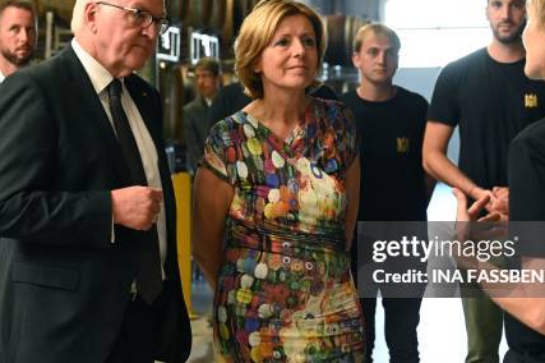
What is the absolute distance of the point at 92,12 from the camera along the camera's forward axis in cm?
261

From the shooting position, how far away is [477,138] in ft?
13.0

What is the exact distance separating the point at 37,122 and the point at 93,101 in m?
0.15

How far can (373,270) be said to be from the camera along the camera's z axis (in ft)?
14.6

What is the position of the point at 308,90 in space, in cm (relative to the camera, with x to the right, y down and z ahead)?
(12, -31, 382)

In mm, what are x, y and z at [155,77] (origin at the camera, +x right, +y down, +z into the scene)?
(-573, -508, 5579)

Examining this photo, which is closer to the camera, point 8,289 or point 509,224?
point 509,224

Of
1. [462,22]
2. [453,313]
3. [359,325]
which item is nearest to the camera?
[359,325]

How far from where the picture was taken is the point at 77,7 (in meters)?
2.66

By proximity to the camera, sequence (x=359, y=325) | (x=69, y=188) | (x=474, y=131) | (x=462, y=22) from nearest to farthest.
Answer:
(x=69, y=188)
(x=359, y=325)
(x=474, y=131)
(x=462, y=22)

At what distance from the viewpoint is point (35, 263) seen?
8.22 feet

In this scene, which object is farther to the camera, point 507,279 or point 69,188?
point 69,188

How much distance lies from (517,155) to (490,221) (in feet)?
1.57

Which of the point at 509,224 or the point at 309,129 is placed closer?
the point at 509,224

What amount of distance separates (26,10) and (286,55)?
5.26 feet

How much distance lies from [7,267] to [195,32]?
7.42 metres

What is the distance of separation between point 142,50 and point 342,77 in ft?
49.3

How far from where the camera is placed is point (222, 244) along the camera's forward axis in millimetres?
2976

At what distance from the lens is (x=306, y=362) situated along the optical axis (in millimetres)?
2866

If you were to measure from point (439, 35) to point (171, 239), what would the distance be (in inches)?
855

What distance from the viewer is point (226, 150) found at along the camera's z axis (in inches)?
116

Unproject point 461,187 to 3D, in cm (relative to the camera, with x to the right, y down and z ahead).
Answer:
(65, 2, 390)

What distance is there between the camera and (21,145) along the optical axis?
245 centimetres
